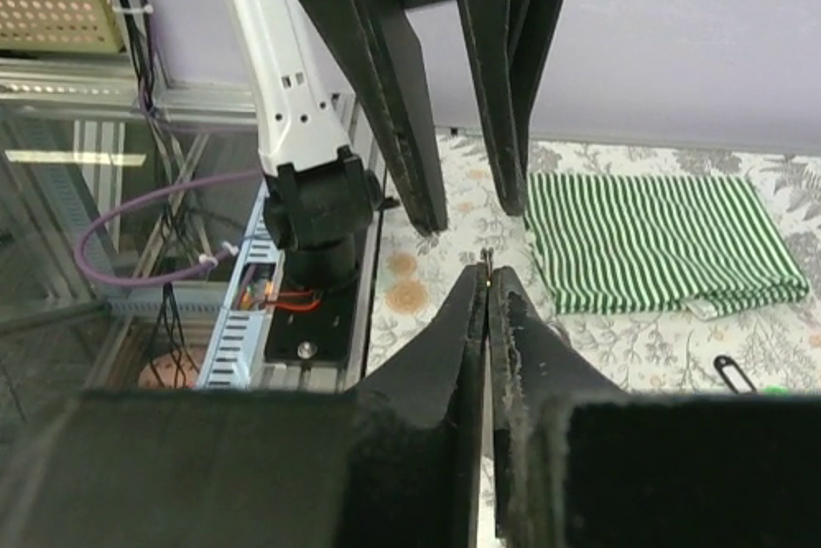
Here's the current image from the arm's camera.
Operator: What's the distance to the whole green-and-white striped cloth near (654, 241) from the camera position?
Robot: Around 67.8 centimeters
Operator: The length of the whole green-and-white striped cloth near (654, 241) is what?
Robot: Around 27.5 centimeters
